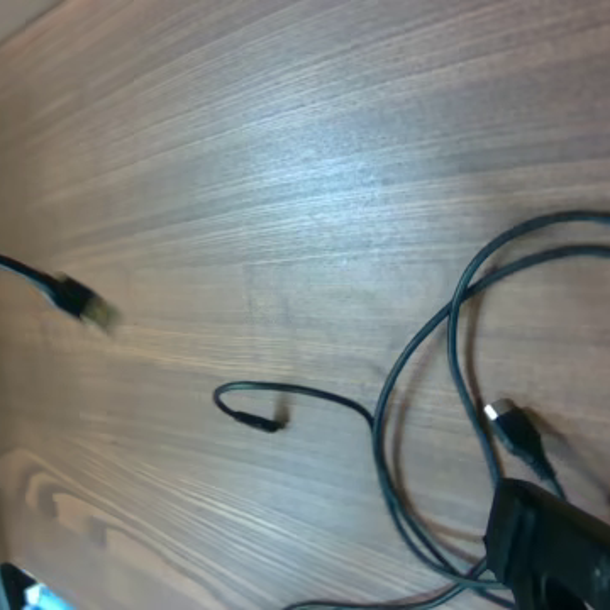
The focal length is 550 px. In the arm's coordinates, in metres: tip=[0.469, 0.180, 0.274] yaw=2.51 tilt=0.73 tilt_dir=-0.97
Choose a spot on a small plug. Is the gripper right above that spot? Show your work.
Small plug: at (510, 422)
Spot straight below the gripper: (565, 287)
Error right in the image ≈ -0.018 m
Error up in the image ≈ -0.082 m
Image right, in the arm's axes = (cos(yaw), sin(yaw)) = (cos(2.51), sin(2.51)) = (-0.807, 0.590)
Image up, in the arm's axes = (-sin(yaw), cos(yaw)) = (-0.590, -0.807)
Move = error right · image right + error up · image up = -0.018 · (-0.807, 0.590) + (-0.082) · (-0.590, -0.807) = (0.063, 0.056) m
Goal = tip + move = (0.469, 0.180) + (0.063, 0.056) = (0.532, 0.236) m
Distance to move = √(0.063² + 0.056²) = 0.084 m
Lined up (within 0.02 m)? 0.084 ≥ 0.02, so no
